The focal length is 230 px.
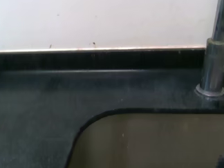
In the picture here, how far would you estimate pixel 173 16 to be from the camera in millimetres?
488

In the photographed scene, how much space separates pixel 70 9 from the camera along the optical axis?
0.512 m

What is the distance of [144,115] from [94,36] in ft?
0.893

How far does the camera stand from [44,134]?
0.328m

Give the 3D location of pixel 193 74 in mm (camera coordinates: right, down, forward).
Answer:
(153, -18, 427)

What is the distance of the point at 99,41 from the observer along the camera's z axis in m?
0.536

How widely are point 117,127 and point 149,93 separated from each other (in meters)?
0.099

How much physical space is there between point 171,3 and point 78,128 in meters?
0.326

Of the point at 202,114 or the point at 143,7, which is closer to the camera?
the point at 202,114

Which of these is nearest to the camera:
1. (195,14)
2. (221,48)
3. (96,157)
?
(96,157)

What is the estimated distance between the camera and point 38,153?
0.299m

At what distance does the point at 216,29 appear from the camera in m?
0.378

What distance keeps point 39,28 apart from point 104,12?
0.542ft

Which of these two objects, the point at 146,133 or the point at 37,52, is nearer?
the point at 146,133

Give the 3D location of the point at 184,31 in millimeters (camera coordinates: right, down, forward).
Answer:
(158, -115, 496)

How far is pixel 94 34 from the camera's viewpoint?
53.1 centimetres

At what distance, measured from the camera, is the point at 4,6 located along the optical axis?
0.522 metres

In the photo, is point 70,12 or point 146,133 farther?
point 70,12

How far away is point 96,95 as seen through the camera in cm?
39.7

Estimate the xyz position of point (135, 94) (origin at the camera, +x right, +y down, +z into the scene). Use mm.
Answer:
(41, 18, 390)

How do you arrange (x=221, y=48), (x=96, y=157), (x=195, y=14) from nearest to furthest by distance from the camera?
(x=96, y=157), (x=221, y=48), (x=195, y=14)

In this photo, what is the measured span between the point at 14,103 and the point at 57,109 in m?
0.088

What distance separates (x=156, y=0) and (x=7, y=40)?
1.234 ft
